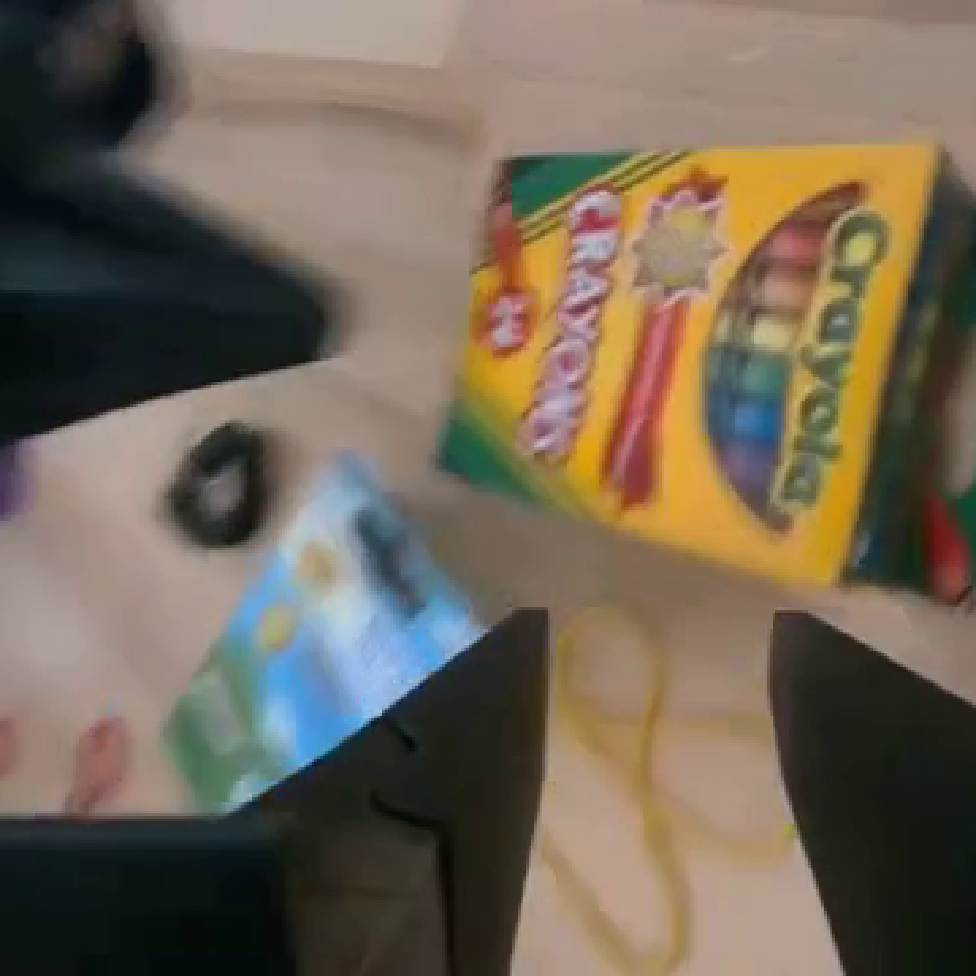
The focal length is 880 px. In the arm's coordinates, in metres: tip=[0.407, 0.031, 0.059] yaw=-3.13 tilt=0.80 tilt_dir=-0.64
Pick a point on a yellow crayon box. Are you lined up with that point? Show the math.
Yellow crayon box: at (711, 280)
Spot straight below the gripper: (885, 620)
Error right in the image: about -0.019 m
Error up in the image: about 0.061 m
Image right, in the arm's axes = (cos(yaw), sin(yaw)) = (cos(-3.13), sin(-3.13)) = (-1.000, -0.012)
Image up, in the arm's axes = (-sin(yaw), cos(yaw)) = (0.012, -1.000)
Move = error right * image right + error up * image up = -0.019 * (-1.000, -0.012) + 0.061 * (0.012, -1.000) = (0.020, -0.061) m
New position = tip + move = (0.407, 0.031) + (0.020, -0.061) = (0.427, -0.030) m
Distance to move = sqrt(0.020^2 + (-0.061)^2) = 0.064 m
Lined up (within 0.02 m)? 0.064 >= 0.02, so no
